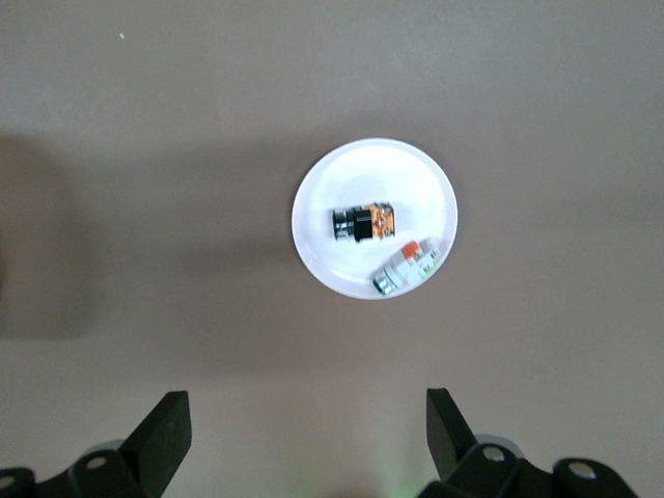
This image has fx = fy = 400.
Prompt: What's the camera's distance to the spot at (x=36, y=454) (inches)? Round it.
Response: 23

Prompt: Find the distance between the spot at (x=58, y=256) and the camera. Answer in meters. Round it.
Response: 0.48

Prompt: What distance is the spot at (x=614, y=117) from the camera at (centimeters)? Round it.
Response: 42

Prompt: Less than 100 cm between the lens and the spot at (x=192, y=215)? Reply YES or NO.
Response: YES.

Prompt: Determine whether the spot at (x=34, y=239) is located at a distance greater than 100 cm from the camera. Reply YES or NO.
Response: NO.

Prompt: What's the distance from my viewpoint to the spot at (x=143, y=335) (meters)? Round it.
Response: 0.51

